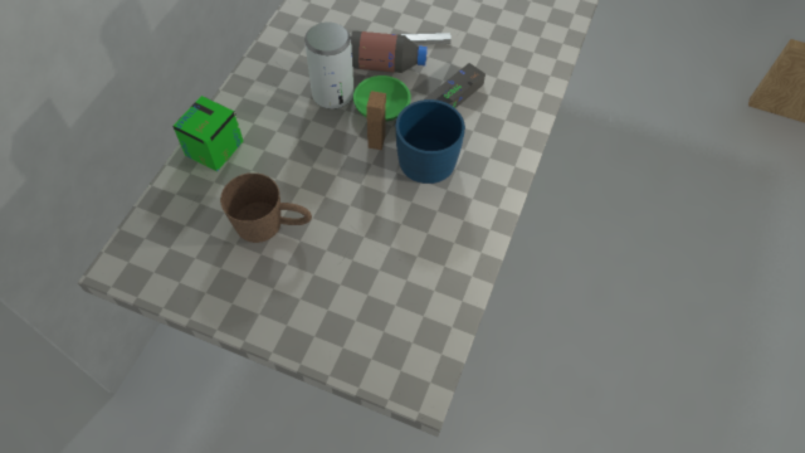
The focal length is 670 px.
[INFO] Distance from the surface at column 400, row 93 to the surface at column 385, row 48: 7.3 cm
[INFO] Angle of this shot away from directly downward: 31 deg
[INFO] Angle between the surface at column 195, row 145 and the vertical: 1 deg
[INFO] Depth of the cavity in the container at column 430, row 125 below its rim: 7.7 cm
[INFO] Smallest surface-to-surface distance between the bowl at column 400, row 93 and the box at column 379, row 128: 1.1 cm
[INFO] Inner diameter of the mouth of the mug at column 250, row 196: 7.5 cm
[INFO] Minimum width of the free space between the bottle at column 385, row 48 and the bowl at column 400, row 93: 1.4 cm
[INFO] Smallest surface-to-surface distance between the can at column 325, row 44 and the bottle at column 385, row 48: 1.5 cm
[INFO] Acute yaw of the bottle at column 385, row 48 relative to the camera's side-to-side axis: 6 deg
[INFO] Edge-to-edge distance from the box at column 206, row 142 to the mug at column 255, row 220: 7.1 cm
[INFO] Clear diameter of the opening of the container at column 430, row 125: 8.8 cm
